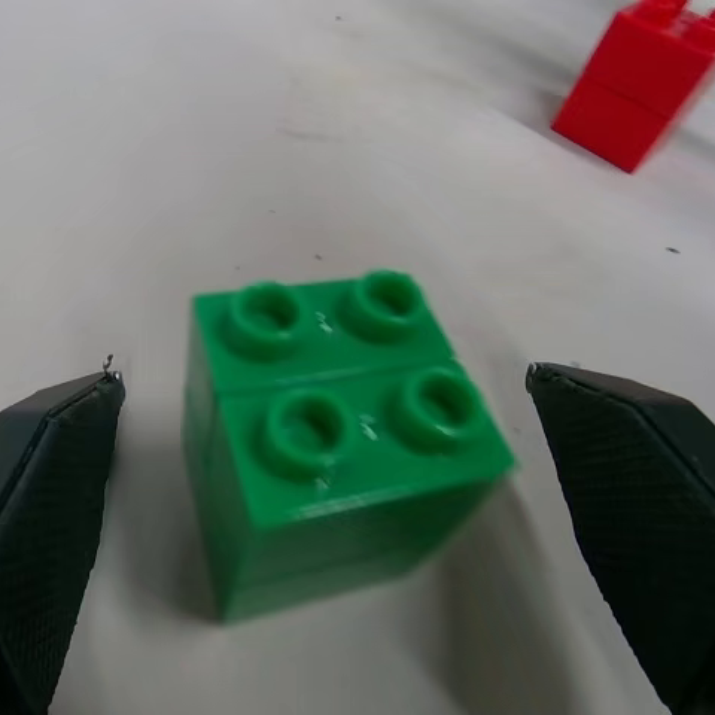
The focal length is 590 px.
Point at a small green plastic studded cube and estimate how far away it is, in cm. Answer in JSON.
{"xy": [343, 443], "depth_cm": 6.9}
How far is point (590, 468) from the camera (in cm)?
8.3
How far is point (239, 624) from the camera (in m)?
0.088
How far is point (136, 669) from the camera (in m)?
0.082
